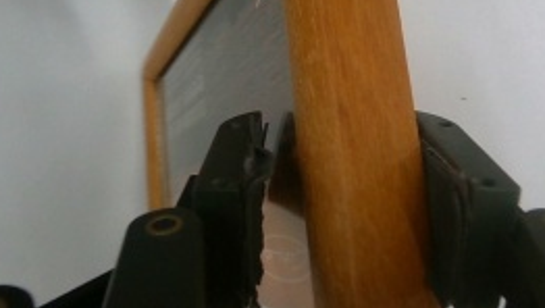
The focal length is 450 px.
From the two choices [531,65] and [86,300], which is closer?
[86,300]

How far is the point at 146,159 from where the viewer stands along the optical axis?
240mm

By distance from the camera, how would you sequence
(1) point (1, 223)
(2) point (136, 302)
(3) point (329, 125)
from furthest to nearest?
(1) point (1, 223) > (3) point (329, 125) > (2) point (136, 302)

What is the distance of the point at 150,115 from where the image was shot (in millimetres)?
238

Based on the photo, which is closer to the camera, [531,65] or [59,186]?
[59,186]

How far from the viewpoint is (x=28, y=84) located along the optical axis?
23.9 centimetres

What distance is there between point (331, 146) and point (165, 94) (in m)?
0.157

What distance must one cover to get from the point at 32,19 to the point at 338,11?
8.52 inches

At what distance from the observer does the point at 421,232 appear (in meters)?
0.082

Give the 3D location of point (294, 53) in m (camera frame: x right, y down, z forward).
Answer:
(0.004, -0.019, 0.085)

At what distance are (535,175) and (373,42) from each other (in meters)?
0.226

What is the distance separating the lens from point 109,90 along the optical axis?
0.242m

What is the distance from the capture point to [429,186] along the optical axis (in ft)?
0.275

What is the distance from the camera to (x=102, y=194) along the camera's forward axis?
0.237 m

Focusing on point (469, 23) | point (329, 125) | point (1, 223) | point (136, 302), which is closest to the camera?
point (136, 302)

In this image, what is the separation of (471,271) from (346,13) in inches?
1.99

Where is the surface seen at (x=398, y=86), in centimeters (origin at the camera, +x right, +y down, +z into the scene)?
(2.4, -1.3, 8.4)

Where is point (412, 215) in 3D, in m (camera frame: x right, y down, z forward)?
(0.026, 0.011, 0.082)

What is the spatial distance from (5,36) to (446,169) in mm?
243

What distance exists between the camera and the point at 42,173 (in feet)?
0.772

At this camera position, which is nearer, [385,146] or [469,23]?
[385,146]

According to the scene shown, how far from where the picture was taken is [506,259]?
0.073 m
